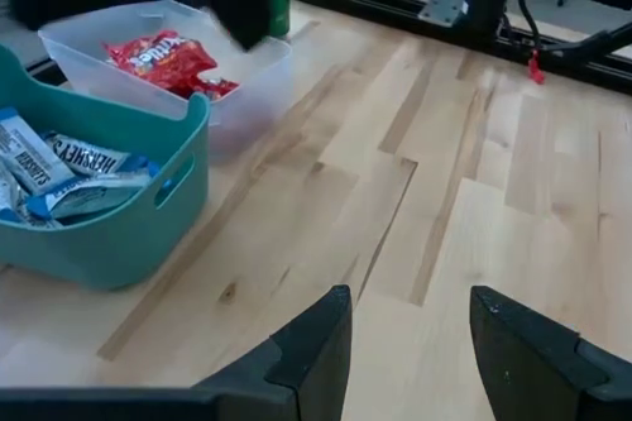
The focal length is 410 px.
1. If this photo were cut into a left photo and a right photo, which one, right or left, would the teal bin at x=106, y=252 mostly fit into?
left
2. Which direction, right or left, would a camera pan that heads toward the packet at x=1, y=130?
left
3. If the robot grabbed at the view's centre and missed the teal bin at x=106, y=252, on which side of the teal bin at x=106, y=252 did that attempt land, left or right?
right
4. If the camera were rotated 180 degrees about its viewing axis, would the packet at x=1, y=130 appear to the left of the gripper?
no
